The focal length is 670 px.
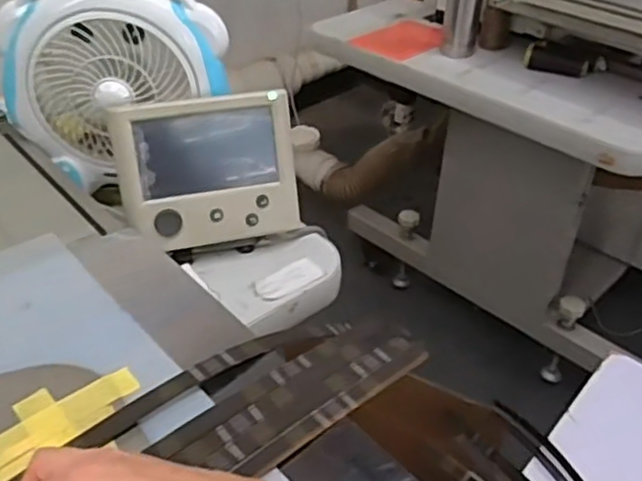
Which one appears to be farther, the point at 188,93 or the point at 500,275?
the point at 500,275

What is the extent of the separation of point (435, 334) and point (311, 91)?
1.274 metres

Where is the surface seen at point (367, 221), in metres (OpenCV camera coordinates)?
(0.129, -0.052, 1.884)

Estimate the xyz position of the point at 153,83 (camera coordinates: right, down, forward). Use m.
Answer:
(-0.191, -0.179, 0.768)

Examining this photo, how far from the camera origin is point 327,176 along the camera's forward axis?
6.570ft

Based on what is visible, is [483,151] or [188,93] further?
[483,151]

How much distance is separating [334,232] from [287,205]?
3.749 ft

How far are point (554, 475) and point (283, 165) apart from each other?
0.500m

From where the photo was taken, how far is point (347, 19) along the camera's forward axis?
151.0 cm

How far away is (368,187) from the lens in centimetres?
199.6

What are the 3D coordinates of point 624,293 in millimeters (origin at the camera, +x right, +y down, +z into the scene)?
(829, 145, 1843)

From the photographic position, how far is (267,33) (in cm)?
228.8

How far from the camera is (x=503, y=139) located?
1.434 m

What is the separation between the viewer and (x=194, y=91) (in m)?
0.777

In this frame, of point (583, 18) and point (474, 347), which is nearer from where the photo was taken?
point (583, 18)

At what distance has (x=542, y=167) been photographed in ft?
4.584

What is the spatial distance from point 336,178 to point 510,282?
2.070 feet

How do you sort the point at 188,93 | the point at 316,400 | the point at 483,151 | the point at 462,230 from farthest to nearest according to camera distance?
the point at 462,230 > the point at 483,151 > the point at 188,93 > the point at 316,400

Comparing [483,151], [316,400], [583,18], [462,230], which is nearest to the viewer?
[316,400]

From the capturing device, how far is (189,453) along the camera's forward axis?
0.440 m

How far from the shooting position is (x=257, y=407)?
0.476 m

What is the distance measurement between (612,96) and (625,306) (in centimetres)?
79.1

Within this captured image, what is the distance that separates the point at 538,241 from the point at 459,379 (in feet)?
1.741
